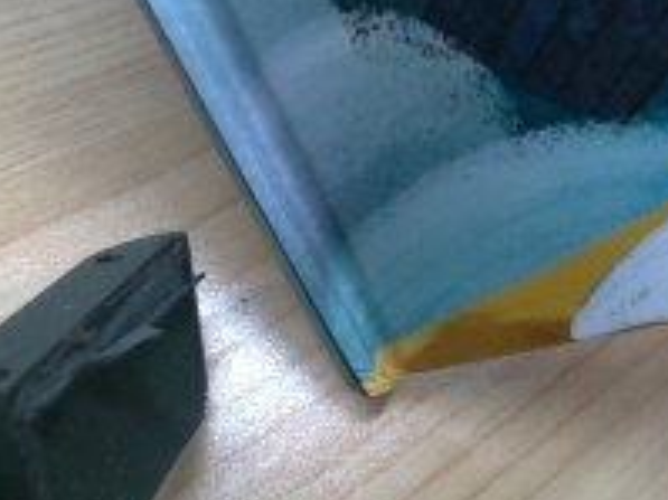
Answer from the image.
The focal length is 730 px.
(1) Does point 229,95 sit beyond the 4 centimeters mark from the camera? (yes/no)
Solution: Yes
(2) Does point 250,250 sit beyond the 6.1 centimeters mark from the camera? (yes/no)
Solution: Yes
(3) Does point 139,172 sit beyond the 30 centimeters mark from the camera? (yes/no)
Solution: No
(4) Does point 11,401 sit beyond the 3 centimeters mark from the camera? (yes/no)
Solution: Yes
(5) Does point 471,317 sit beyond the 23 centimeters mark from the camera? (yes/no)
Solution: No
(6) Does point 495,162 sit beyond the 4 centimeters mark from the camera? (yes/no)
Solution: Yes
